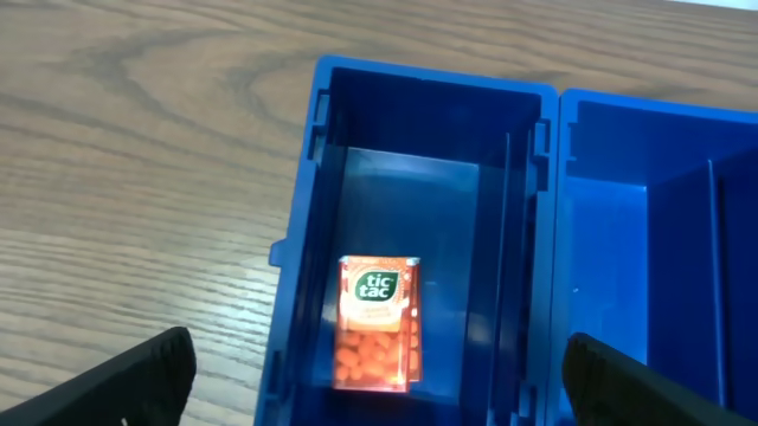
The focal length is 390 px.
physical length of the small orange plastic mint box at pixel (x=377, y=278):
5.8 cm
